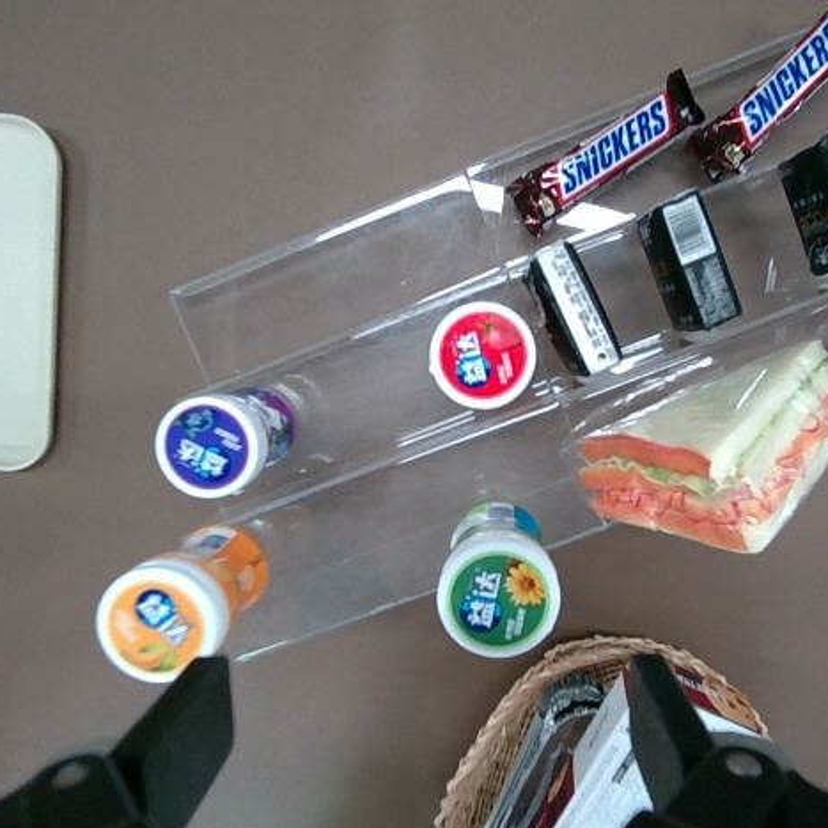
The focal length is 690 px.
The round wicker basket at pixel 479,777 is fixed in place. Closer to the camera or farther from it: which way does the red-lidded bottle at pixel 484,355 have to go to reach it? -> Farther.
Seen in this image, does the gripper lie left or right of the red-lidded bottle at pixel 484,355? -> Left.
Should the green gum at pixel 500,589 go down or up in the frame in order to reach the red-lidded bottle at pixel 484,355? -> Up.
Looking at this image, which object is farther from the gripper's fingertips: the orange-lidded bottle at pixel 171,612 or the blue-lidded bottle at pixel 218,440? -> The blue-lidded bottle.
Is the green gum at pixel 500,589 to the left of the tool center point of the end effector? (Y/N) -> N.
